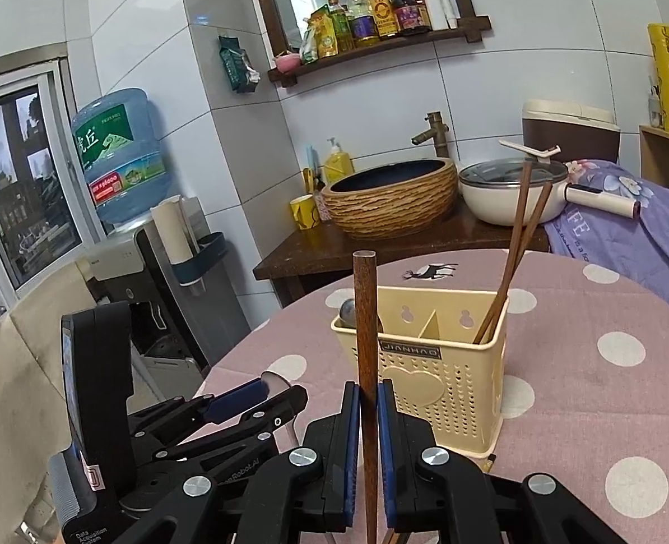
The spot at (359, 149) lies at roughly 1.185 meters from the camera.
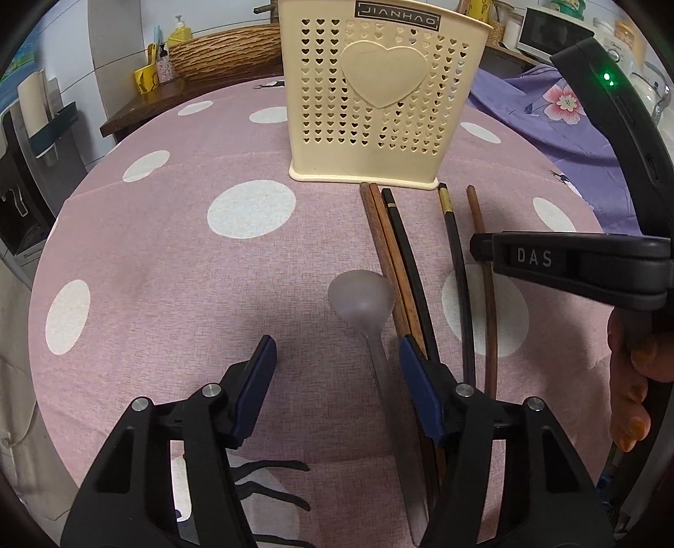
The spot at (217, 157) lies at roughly 0.233 meters from the camera.
